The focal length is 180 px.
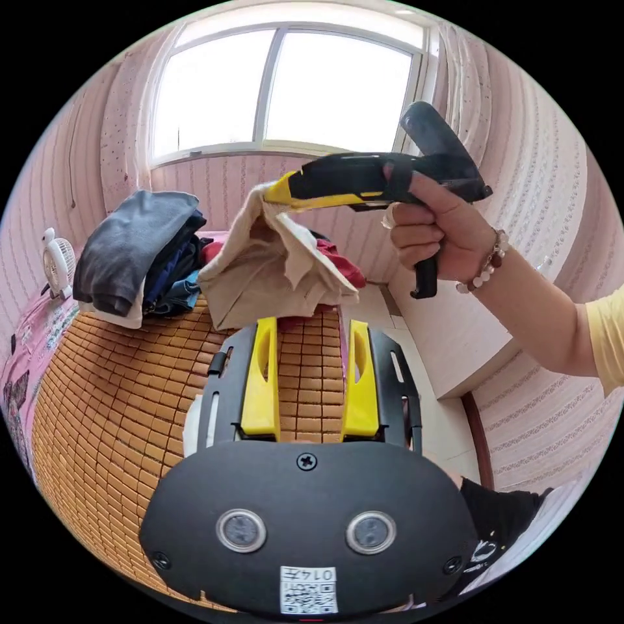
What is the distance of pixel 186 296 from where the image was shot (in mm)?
316
